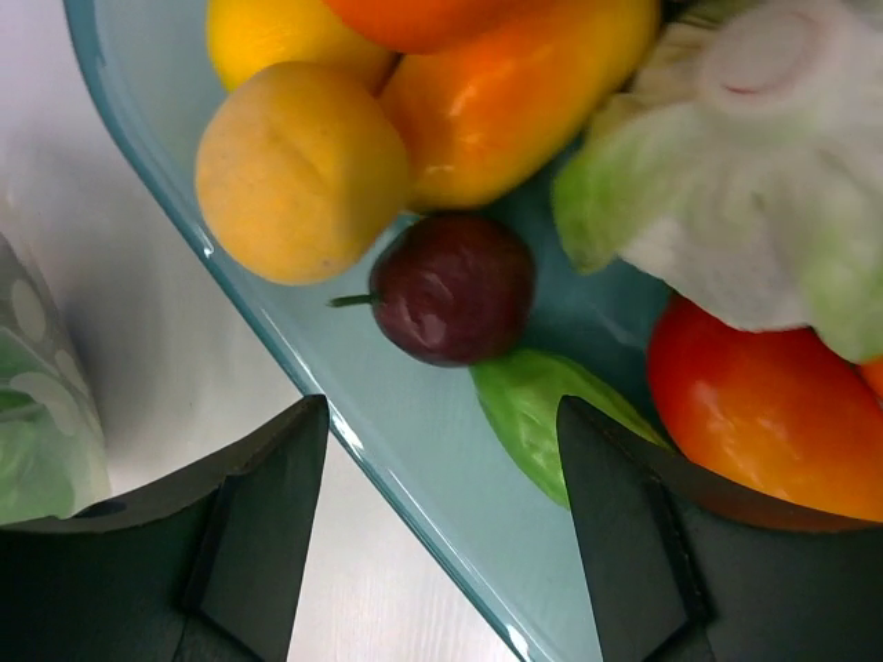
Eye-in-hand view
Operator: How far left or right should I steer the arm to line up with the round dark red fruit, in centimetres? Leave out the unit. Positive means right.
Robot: 0.4
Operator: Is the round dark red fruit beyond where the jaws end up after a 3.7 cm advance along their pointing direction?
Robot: Yep.
